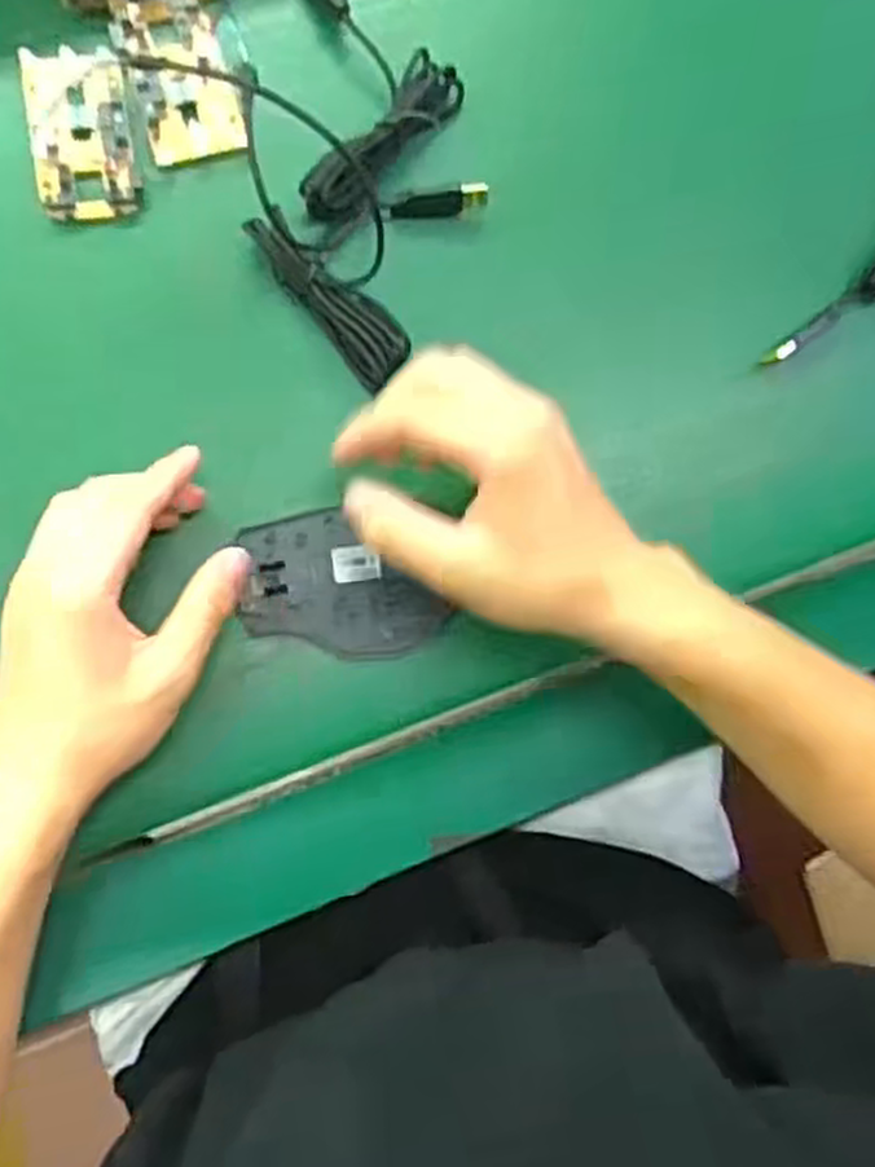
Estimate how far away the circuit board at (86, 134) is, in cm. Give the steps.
Endpoints: (65, 46), (93, 223)
Physical span ≈ 8.3 cm
Span in the image = √((93 - 65)² + (223 - 46)²) = 179 px
Focal length ≈ 990 px
Depth = focal length × physical span / span in the image = 990 × 8.3 / 179 = 45.9 cm
